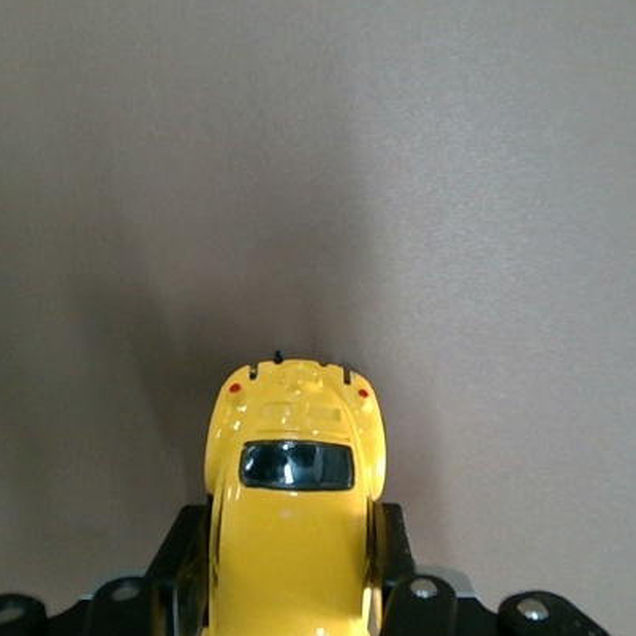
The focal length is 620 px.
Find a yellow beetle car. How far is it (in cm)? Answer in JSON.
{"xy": [296, 440], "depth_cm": 13.5}
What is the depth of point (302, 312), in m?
0.170
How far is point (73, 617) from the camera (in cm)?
11.6
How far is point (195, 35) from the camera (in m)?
0.161
